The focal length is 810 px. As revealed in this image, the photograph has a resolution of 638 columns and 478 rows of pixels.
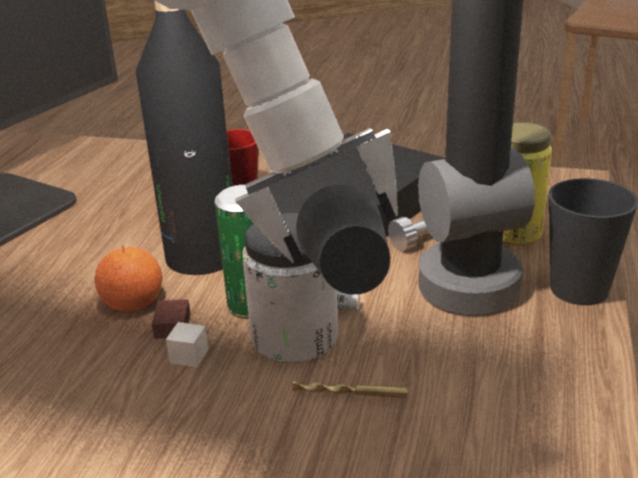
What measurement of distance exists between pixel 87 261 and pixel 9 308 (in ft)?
0.370

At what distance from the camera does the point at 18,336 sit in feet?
2.769

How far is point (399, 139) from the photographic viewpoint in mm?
2932

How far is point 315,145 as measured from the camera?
0.526m

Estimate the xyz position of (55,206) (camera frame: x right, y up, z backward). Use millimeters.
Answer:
(-350, 43, -1076)

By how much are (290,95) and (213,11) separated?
0.070 meters

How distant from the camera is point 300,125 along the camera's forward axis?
521mm

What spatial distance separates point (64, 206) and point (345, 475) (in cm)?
60.3

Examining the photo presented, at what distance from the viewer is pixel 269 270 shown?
736 millimetres

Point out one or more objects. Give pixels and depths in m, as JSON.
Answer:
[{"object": "block", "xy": [187, 344], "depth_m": 0.777}, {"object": "bottle", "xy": [184, 139], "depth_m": 0.849}, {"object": "jar", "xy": [286, 300], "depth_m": 0.745}, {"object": "bolt", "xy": [405, 232], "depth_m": 0.938}]

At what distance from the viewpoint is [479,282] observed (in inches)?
32.84

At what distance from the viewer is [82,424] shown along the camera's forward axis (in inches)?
28.53

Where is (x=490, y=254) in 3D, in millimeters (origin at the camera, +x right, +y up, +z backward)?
(176, -16, -833)

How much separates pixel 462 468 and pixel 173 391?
0.904ft

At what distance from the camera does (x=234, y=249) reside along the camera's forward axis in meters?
0.811
